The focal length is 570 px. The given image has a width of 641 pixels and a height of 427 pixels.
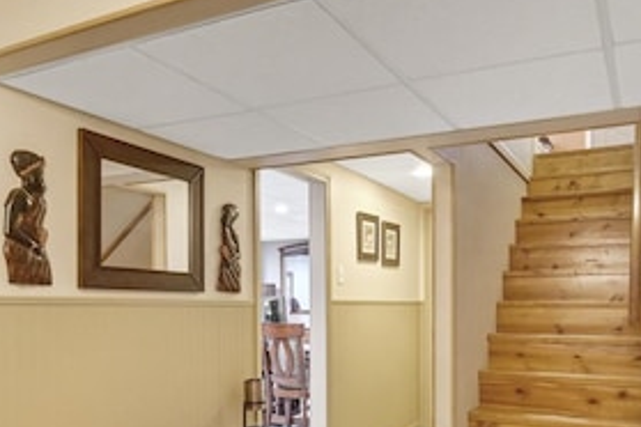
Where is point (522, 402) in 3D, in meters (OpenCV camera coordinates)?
(1.30, 1.22, 3.38)

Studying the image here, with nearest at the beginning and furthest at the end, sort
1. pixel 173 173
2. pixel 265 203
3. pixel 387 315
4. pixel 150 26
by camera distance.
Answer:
pixel 150 26, pixel 173 173, pixel 387 315, pixel 265 203

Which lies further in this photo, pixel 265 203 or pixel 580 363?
pixel 265 203

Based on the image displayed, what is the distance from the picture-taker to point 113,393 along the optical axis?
2523mm

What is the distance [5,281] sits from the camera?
2183 mm

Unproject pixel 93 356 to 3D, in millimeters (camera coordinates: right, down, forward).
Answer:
(-968, 639, 2463)

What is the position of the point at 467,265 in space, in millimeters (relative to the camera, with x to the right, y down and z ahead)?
(933, 345, 3482)

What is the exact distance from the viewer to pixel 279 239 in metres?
9.90

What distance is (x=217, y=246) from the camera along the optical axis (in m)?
3.23

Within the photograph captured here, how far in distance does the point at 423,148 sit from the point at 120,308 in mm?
1718

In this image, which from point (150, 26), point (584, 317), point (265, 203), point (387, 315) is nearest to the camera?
point (150, 26)

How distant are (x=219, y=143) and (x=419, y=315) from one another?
3284 mm

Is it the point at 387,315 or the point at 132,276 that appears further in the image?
the point at 387,315

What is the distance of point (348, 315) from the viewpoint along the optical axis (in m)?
4.35

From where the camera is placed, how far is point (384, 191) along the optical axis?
17.0 ft

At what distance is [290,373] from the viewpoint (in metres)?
5.58

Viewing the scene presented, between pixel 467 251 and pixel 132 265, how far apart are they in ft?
6.43

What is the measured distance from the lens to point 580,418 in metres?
3.06

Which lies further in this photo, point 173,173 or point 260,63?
point 173,173

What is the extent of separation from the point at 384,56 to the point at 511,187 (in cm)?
300

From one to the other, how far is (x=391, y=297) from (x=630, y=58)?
11.3 ft

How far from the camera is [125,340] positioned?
2616mm

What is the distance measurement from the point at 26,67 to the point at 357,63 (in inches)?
43.9
